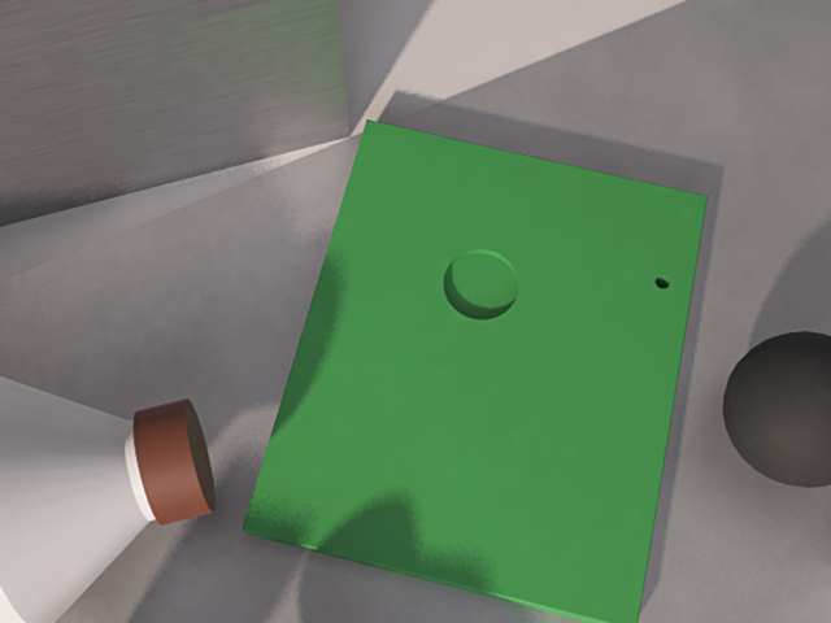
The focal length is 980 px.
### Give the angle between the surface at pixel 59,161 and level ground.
90 deg

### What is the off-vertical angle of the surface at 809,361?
65 deg

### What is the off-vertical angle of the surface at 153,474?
69 deg

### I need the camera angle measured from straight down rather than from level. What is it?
20 deg

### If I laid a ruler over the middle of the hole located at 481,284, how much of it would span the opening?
23 millimeters

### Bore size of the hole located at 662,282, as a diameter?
4 millimeters

